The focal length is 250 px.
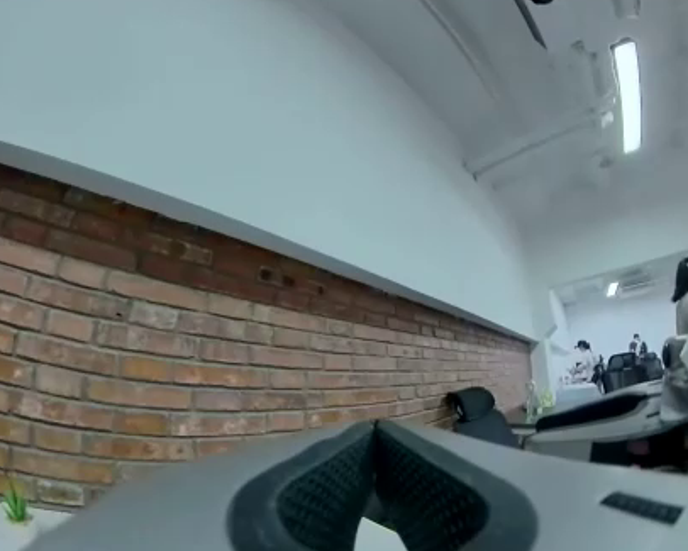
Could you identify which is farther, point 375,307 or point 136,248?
point 375,307

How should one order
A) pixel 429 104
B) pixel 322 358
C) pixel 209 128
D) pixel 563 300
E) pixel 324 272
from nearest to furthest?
pixel 209 128, pixel 322 358, pixel 324 272, pixel 429 104, pixel 563 300

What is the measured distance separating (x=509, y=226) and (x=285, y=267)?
9.278ft

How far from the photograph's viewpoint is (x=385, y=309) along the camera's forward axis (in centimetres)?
101.1

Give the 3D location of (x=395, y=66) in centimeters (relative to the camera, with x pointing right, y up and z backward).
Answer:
(32.8, 148.4, -152.9)

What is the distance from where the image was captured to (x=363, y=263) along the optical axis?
0.797 metres

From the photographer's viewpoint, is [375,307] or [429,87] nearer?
[375,307]

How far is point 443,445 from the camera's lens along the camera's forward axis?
0.247 feet

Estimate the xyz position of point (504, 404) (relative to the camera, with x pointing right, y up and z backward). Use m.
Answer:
(1.242, -1.000, -1.616)

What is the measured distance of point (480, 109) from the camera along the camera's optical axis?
1763 millimetres

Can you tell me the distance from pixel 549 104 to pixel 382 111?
67.38 inches

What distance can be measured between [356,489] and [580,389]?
4220 millimetres

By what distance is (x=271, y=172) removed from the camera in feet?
2.166

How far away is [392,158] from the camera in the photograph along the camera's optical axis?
3.669 ft

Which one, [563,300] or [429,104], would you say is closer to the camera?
[429,104]

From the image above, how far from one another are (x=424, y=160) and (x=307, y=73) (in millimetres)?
788

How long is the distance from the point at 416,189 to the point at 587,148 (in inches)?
94.78

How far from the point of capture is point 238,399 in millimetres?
571

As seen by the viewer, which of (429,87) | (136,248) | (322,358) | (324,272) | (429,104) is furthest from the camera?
(429,104)

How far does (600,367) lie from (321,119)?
4.812m

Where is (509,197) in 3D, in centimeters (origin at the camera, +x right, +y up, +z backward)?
(198.1, 99.1, -269.8)

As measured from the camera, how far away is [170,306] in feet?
1.776

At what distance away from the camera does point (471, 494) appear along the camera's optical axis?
49mm
